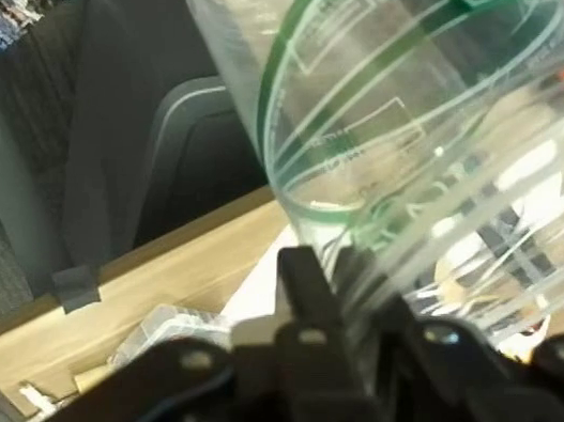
Operator: Can you tell how far the point at x=111, y=51 is from the camera?
Robot: approx. 4.3 feet
Operator: Compare the depth of the point at x=191, y=141 and the point at x=27, y=361; which is closer to the camera?
Robot: the point at x=27, y=361
Operator: Say the depth of the point at x=54, y=53.
Robot: approx. 4.7 feet
Operator: Find the distance between the point at x=200, y=358 and the camera.
Robot: approx. 0.4 feet
Operator: Does the gap between the lens and the point at x=87, y=45 exceed 10 feet?
Robot: no
Operator: From this vantage point, how far off is the point at x=309, y=362?
Robot: approx. 0.4 feet
Operator: Distance from the point at x=54, y=53 to the point at x=191, y=141?
Robot: approx. 1.2 feet
Operator: Give an estimate of the distance between the point at x=111, y=51 and the point at x=27, y=361.
Robot: approx. 1.8 feet
